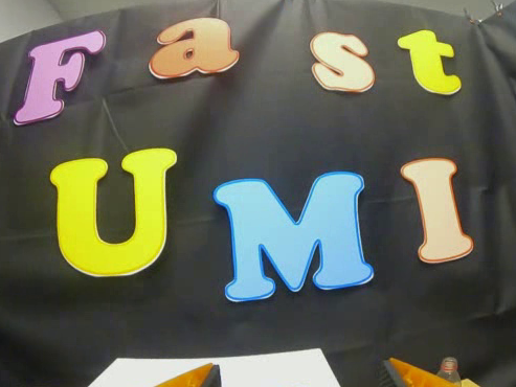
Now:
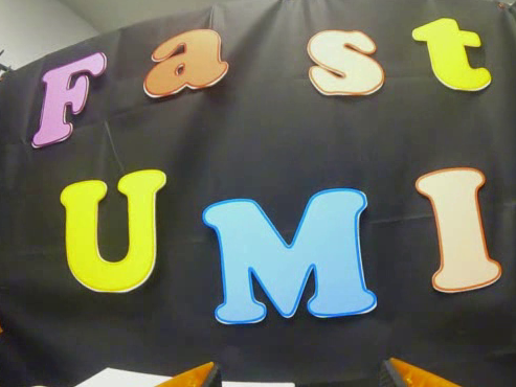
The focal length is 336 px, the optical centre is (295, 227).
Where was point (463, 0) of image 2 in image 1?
[441, 15]
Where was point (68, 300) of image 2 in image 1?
[55, 288]
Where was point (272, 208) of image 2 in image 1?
[280, 188]
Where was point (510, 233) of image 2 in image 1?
[478, 213]
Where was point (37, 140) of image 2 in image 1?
[20, 117]
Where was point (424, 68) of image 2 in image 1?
[406, 72]
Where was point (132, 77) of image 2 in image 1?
[132, 58]
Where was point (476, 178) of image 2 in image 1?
[450, 167]
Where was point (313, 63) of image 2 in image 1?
[315, 60]
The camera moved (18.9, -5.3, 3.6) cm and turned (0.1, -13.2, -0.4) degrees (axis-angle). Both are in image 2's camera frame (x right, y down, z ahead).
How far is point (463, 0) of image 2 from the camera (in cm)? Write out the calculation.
Same point in image 1: (441, 15)
Lens distortion: too large to triangulate
Depth ≈ 71.4 cm
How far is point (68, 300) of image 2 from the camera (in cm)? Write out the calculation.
Same point in image 1: (55, 288)
Lens distortion: too large to triangulate
Depth ≈ 68.9 cm
